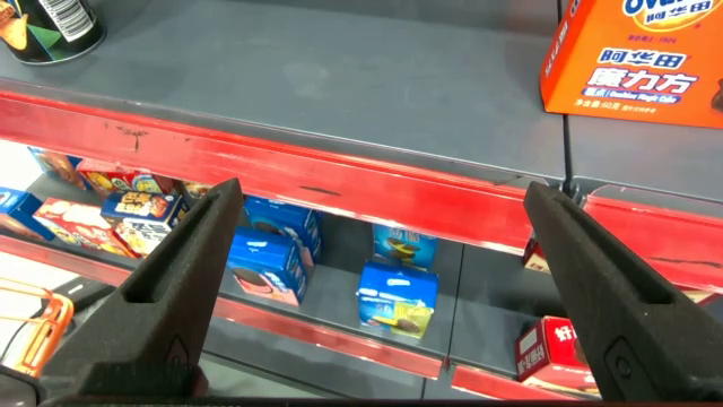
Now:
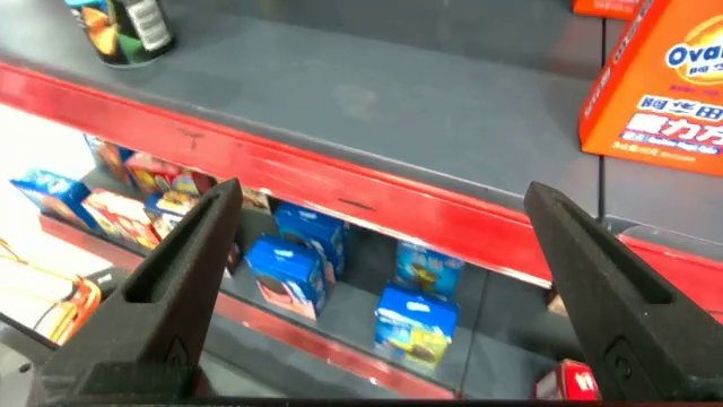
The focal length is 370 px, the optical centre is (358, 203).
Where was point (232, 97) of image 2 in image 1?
[172, 88]
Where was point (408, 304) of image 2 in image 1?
[388, 281]
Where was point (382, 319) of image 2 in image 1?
[364, 298]
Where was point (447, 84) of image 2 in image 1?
[403, 52]
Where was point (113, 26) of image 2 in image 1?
[22, 17]
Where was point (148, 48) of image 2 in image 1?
[70, 39]
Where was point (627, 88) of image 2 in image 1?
[586, 42]
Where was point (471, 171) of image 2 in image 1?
[435, 144]
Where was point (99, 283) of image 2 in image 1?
[71, 294]
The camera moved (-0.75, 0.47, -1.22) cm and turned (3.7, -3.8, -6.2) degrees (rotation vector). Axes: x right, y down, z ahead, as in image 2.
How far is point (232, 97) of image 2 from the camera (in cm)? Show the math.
In image 1: (172, 88)
Lens distortion: small
Without the rotation = (172, 88) rotated by (-3.7, 3.8, 6.2) degrees = (216, 100)
Shift in x = 216 - 232 = -16 px
Pixels from centre = 216 - 358 = -142 px
Depth = (focal length * move right - pixels from centre * move ahead) / shift = (370 * (-0.75) - (-142) * (-1.22)) / (-16) = (-277.5 - 173.24) / (-16) = -450.74 / (-16) = 28.2 cm
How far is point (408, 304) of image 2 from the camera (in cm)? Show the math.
In image 1: (388, 281)
Lens distortion: small
Without the rotation = (388, 281) rotated by (-3.7, 3.8, 6.2) degrees = (403, 311)
Shift in y = 311 - 304 = 7 px, too small to triangulate
Estimated depth ~ 50.6 cm
